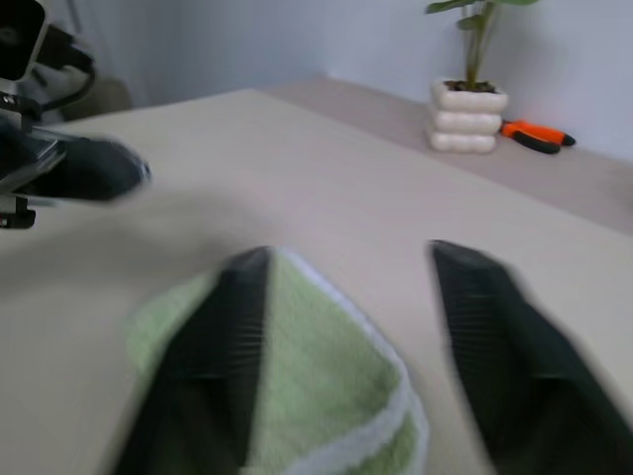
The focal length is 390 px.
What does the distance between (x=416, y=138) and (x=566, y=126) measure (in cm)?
20.2

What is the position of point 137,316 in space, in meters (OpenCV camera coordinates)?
(-0.119, 0.054, 0.263)

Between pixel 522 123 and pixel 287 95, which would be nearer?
pixel 522 123

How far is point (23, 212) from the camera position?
0.614 feet

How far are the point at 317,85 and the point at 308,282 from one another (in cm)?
64.1

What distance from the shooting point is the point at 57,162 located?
15.1 cm

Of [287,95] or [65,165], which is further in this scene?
[287,95]

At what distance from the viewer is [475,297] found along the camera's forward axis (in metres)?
0.078

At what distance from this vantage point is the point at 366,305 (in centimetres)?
27.5

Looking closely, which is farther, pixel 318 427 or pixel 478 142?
pixel 478 142

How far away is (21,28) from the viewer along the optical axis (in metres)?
0.183

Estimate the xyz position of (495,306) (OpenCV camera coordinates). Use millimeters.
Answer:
(33, 13, 71)

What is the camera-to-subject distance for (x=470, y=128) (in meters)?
0.510

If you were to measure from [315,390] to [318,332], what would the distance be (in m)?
0.044

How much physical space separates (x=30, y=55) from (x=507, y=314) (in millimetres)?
230

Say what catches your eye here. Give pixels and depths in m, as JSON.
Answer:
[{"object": "towel", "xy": [298, 397], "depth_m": 0.212}]

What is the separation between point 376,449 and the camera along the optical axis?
7.37 inches

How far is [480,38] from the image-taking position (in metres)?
0.508
